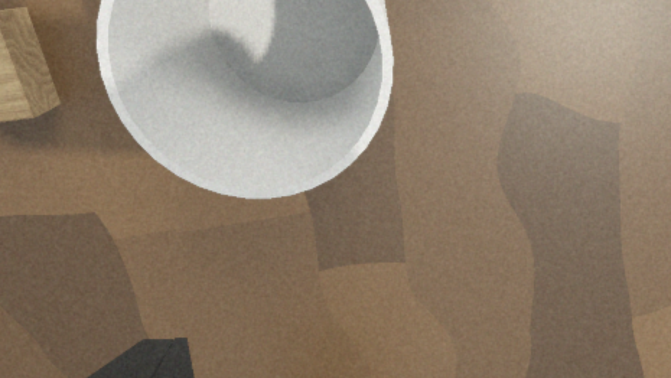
- I need to center on the mug at pixel x=237, y=41. Shift left or right?
- Left
- Do the fingers need to come up or go down in the wrist cam's view to aim at the mug at pixel x=237, y=41?
- Up
- How far must the end effector move forward until its tips are level with point x=114, y=293? Report lengths in metres.
- 0.180 metres
